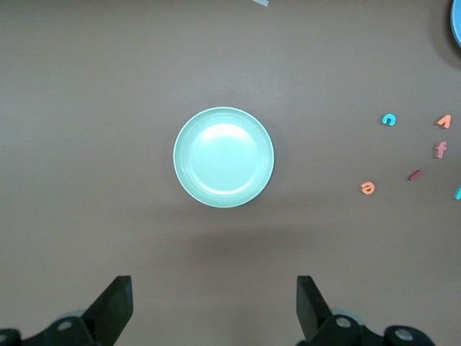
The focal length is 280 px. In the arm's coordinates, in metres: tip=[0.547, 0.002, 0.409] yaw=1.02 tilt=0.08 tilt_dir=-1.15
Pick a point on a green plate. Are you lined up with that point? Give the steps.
Green plate: pixel (223, 154)
Going straight down, the gripper lands at: (236, 175)
Offset right in the picture: about -0.026 m
Offset up in the picture: about 0.044 m
Picture right, in the arm's axes = (cos(yaw), sin(yaw)) = (cos(1.02), sin(1.02)) = (0.523, 0.852)
Picture up, in the arm's axes = (-sin(yaw), cos(yaw)) = (-0.852, 0.523)
Move = offset right * picture right + offset up * picture up = -0.026 * (0.523, 0.852) + 0.044 * (-0.852, 0.523) = (-0.051, 0.001) m
Target = tip + move = (0.547, 0.002) + (-0.051, 0.001) = (0.496, 0.003) m
Length of the move = sqrt((-0.051)^2 + 0.001^2) = 0.051 m
Lined up (within 0.02 m)? 0.051 >= 0.02, so no
